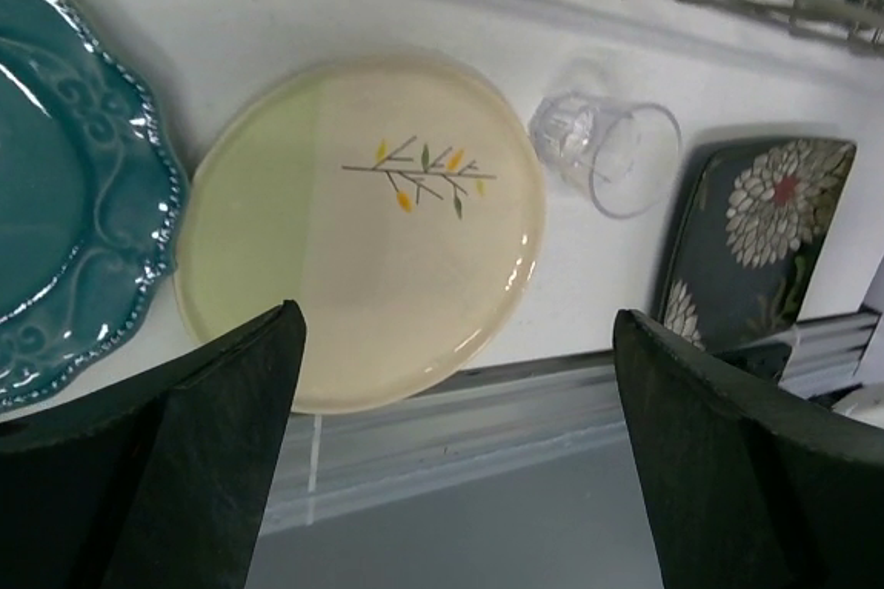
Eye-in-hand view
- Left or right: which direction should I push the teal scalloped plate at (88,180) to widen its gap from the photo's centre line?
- Left.
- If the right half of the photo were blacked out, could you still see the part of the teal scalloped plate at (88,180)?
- Yes.
